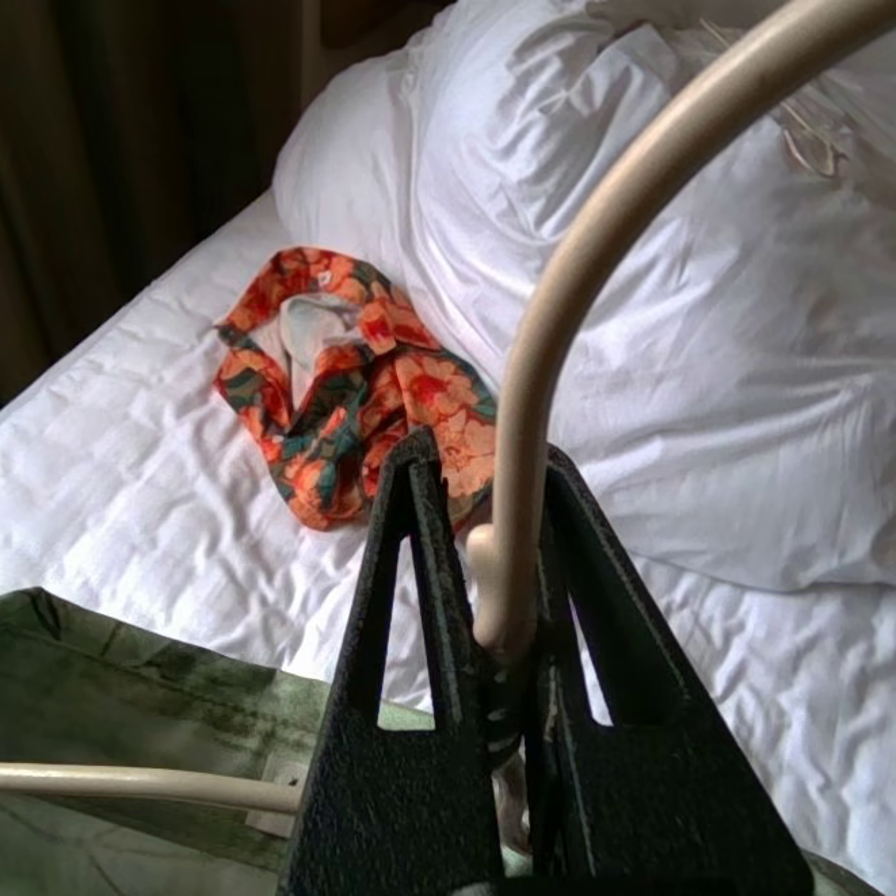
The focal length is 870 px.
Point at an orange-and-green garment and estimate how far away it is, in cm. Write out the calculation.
Position in the image: (353, 380)
Edge pixels: (264, 460), (443, 347)
Size in the image = sqrt((443 - 264)^2 + (460 - 347)^2) = 212 px
Real size ≈ 22.9 cm
Depth = focal length * real size / size in the image = 870 * 22.9 / 212 = 94.0 cm
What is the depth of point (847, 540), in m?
0.804
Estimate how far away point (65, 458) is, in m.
0.932
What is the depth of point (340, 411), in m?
0.880
